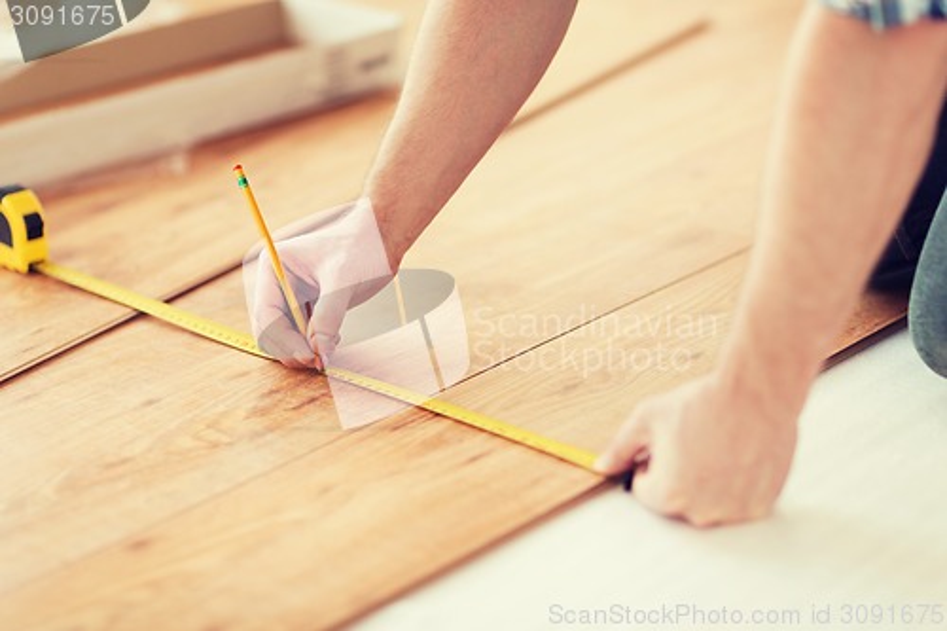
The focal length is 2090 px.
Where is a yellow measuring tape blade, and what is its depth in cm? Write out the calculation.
Location: (332, 372)
Opposite edges: (33, 266), (593, 463)
Size in pixels = √((593 − 33)² + (463 − 266)²) = 594 px
Actual size ≈ 46.8 cm
Depth = focal length × actual size / size in pixels = 2090 × 46.8 / 594 = 164.7 cm
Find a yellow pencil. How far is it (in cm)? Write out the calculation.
Location: (271, 251)
Opposite edges: (237, 165), (303, 334)
Size in pixels = √((303 − 237)² + (334 − 165)²) = 181 px
Actual size ≈ 13.1 cm
Depth = focal length × actual size / size in pixels = 2090 × 13.1 / 181 = 151.3 cm
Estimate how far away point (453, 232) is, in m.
1.807
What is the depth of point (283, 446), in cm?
147.1
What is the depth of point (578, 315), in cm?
163.2
